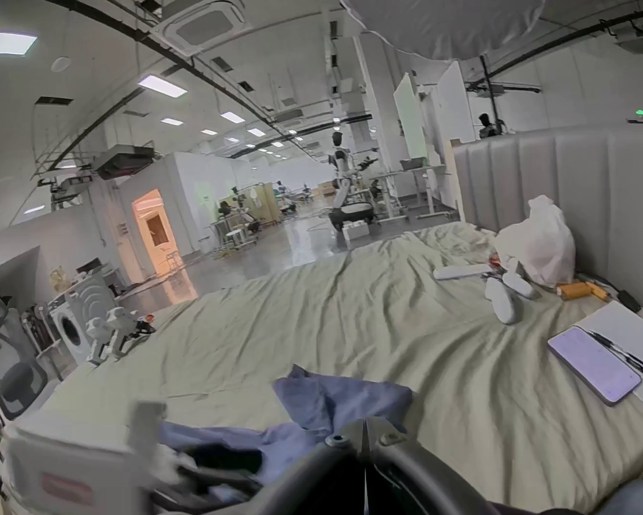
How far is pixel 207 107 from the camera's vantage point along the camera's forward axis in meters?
6.741

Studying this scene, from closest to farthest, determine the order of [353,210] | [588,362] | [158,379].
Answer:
1. [588,362]
2. [158,379]
3. [353,210]

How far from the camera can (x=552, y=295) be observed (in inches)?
17.49

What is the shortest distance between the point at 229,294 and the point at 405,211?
3.899 m

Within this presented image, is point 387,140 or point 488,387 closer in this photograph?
point 488,387

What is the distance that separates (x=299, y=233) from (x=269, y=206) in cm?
217.3

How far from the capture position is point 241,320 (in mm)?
822

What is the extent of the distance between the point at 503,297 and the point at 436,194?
4.413m

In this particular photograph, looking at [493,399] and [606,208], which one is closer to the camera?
[493,399]

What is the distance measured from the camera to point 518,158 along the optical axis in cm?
63.0

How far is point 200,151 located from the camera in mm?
7318

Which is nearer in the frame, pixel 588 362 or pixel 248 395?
pixel 588 362

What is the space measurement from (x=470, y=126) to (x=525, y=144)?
2.104 m

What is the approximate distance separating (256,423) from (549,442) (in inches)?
16.75

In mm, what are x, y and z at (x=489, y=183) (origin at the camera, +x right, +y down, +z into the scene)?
(571, -281, 825)

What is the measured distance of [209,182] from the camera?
752.7cm

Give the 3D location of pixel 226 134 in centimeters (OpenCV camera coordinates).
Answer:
(-278.8, -354.5, 726.3)

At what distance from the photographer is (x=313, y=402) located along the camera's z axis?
383 mm

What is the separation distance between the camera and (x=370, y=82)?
17.181ft

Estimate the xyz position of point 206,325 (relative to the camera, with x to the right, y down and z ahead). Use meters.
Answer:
(-0.402, 0.217, 0.887)

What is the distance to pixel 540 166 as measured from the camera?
54.4 centimetres

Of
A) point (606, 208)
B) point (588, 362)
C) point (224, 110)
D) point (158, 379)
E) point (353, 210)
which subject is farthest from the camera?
point (224, 110)

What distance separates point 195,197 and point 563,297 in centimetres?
780.1
